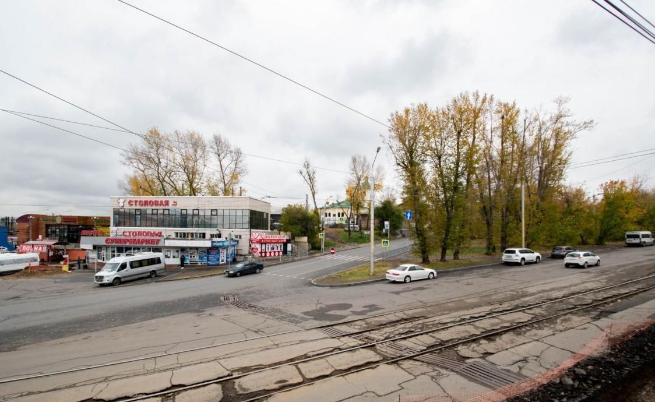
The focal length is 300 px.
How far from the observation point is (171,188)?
50906 millimetres

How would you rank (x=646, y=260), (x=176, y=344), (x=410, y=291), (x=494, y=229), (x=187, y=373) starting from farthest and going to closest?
(x=494, y=229) > (x=646, y=260) > (x=410, y=291) > (x=176, y=344) > (x=187, y=373)

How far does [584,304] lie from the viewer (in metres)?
12.4

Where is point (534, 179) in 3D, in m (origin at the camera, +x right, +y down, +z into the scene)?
(24.90, -2.63, 36.00)

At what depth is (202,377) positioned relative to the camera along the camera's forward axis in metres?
6.88

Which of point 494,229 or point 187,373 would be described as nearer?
point 187,373

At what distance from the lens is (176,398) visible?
5992mm

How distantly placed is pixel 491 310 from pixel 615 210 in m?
47.3

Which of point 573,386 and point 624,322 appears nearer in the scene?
point 573,386

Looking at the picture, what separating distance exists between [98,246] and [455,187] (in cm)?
4340

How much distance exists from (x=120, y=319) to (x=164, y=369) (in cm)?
784

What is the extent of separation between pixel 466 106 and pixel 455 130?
2562 mm

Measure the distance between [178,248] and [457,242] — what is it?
31.5m

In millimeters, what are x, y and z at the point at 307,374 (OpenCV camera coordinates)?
(-458, 3959, 6816)

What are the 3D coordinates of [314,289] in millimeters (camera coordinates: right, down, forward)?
(-807, 5684, 19281)

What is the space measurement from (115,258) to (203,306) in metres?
16.0

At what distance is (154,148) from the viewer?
150 ft

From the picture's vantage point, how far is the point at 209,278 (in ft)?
87.6

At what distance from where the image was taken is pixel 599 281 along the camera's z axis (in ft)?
57.2

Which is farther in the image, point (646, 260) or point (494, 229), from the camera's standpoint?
point (494, 229)

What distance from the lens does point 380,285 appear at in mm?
19281

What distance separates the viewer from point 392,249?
4506 cm

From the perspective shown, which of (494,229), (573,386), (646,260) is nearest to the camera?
(573,386)
